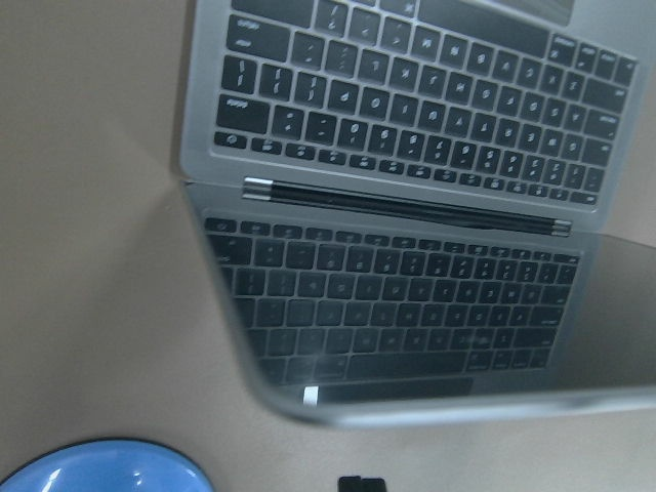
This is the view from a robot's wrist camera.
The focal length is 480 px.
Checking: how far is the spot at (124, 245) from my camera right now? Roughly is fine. Around 10 in.
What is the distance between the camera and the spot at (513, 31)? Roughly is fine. Somewhere near 11 in.
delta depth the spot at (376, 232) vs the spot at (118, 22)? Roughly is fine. Close to 3 in.
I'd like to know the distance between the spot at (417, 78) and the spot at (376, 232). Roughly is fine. I'd say 4 in.
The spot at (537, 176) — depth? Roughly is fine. 13 in from the camera.
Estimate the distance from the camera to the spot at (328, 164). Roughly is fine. It's roughly 11 in from the lens.
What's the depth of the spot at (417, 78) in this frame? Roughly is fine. 11 in from the camera.
